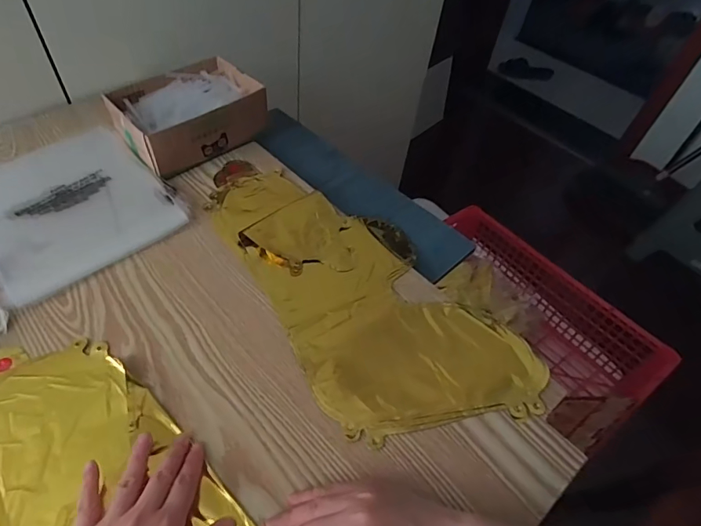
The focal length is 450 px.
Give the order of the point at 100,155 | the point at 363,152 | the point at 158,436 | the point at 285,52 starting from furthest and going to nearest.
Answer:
1. the point at 363,152
2. the point at 285,52
3. the point at 100,155
4. the point at 158,436

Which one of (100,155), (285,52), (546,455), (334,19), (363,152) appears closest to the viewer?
(546,455)

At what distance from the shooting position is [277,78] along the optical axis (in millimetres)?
998

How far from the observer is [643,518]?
3.076 ft

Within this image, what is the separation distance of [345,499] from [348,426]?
78 millimetres

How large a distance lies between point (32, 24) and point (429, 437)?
28.86 inches

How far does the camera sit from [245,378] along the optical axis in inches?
16.44

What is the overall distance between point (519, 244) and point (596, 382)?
1.004 feet

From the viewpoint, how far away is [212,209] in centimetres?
55.0

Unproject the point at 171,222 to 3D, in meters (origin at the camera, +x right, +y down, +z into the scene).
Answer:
(-0.218, -0.049, 0.523)

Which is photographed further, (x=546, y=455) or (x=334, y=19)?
(x=334, y=19)

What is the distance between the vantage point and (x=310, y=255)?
516 millimetres

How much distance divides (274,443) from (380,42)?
1.410 metres

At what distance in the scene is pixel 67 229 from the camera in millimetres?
499

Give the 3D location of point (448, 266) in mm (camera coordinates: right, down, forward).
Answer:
(119, 5, 562)

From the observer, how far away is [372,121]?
1635 millimetres

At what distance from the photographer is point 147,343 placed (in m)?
0.427

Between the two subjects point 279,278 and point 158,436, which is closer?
point 158,436

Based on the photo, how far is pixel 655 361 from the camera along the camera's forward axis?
0.832 meters

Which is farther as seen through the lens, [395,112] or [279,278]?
[395,112]

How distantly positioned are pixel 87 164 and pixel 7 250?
16.8 cm

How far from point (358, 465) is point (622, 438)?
0.796 metres

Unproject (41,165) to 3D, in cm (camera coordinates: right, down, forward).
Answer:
(-42.5, -13.5, 58.0)
